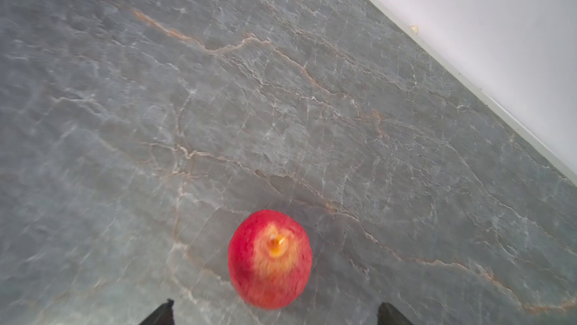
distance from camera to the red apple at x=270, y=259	12.4 centimetres
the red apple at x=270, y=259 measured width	5.1 centimetres
